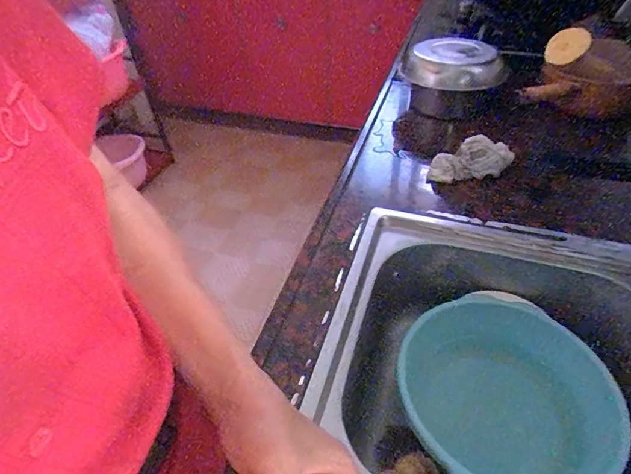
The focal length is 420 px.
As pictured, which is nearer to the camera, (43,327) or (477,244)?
(43,327)

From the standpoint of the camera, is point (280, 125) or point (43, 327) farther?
point (280, 125)

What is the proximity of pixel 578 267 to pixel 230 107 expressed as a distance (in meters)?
1.779

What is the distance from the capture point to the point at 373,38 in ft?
4.897

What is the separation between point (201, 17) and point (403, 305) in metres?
1.805

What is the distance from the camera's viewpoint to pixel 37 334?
0.203m

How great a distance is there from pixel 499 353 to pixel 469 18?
923 mm

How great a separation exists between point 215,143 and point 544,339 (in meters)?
1.801

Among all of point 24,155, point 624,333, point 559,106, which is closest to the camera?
point 24,155

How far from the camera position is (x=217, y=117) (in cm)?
200.2

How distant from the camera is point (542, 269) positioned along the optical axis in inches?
22.81

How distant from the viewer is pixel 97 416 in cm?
22.9

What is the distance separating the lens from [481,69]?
0.729 m

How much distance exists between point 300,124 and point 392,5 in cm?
67.1

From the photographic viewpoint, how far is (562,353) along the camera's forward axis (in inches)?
21.49

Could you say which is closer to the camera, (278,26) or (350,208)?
(350,208)

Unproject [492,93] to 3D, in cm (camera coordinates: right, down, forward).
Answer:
(30.2, -24.4, 71.1)

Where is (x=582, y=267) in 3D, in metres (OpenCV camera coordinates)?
(0.358, 0.041, 0.560)

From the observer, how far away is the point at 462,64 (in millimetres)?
759

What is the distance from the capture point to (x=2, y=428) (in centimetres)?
18.1

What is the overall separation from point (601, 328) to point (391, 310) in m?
0.272

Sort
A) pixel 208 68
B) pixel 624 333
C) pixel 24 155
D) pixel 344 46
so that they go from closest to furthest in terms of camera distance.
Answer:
pixel 24 155, pixel 624 333, pixel 344 46, pixel 208 68

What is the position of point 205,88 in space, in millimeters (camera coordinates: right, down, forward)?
(-510, -686, 1941)
